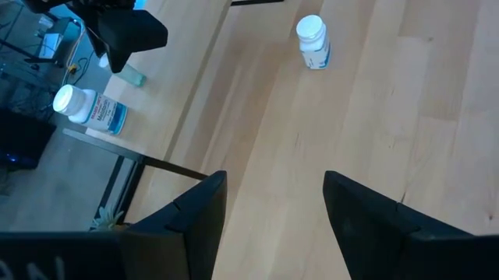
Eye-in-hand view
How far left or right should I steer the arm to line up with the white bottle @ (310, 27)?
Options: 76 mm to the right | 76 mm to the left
76 mm to the right
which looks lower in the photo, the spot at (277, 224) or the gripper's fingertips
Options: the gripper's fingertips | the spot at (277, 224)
the spot at (277, 224)
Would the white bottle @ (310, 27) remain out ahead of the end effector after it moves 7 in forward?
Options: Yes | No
Yes
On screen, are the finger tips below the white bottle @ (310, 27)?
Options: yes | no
yes
